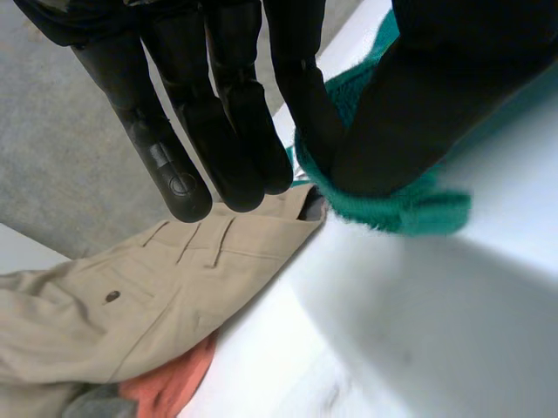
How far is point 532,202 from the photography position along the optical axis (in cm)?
18.1

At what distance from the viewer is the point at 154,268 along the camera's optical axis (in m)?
0.41

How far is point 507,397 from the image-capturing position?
0.473 feet

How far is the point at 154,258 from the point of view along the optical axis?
42.7 cm

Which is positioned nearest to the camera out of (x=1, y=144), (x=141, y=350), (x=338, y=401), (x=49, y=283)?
(x=338, y=401)

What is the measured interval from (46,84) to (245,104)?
62.4 centimetres

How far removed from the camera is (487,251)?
0.18 meters

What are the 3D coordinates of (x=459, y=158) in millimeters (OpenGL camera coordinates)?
(125, 38, -238)

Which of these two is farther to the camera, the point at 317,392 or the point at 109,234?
the point at 109,234

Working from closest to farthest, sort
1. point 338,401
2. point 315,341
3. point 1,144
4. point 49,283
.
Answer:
point 338,401 < point 315,341 < point 49,283 < point 1,144

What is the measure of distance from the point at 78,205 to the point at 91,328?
379 mm

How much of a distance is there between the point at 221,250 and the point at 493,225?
219 mm

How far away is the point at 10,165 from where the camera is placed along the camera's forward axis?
60.5 centimetres

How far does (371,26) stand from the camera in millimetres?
554

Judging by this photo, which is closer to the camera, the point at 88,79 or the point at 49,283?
the point at 49,283

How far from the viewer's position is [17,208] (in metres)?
0.63

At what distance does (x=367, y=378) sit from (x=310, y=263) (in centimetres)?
11.6

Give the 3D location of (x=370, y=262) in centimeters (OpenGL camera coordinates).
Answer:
(6.5, -3.6, -24.5)

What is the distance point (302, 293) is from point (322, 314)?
34 mm

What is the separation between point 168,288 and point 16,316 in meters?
0.16

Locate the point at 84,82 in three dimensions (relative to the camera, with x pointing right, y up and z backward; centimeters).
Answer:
(-34.9, 23.2, -60.5)

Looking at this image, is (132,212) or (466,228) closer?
(466,228)

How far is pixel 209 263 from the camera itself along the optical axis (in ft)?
1.05
